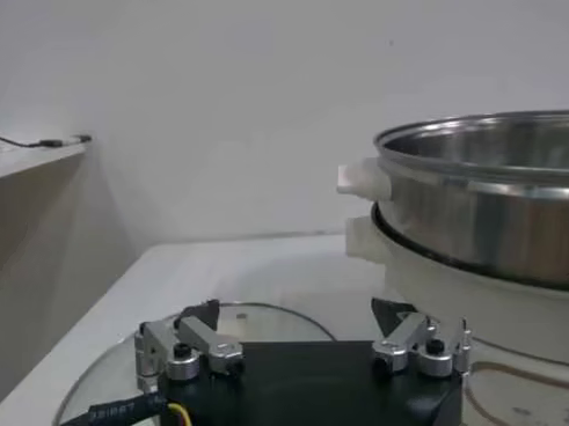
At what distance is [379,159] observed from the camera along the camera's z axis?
0.32 metres

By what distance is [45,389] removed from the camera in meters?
0.39

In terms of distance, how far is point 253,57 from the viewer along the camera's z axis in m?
0.62

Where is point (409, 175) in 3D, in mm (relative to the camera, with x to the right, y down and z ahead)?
(90, -27, 275)

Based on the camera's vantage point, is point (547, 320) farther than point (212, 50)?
No

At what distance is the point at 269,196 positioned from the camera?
0.70 m

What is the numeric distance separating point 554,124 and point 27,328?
3.349 ft

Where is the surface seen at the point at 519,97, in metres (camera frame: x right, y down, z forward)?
(0.379, -0.186, 0.618)

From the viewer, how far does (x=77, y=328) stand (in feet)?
1.60

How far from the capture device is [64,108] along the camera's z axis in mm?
670

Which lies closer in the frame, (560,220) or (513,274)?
(560,220)

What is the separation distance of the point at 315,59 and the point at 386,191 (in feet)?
1.28

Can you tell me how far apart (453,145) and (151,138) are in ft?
1.64

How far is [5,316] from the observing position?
81.8cm

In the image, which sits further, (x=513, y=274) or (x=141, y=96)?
(x=141, y=96)

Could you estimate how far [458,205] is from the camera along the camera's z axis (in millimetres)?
245

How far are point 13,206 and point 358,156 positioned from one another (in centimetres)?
67.2
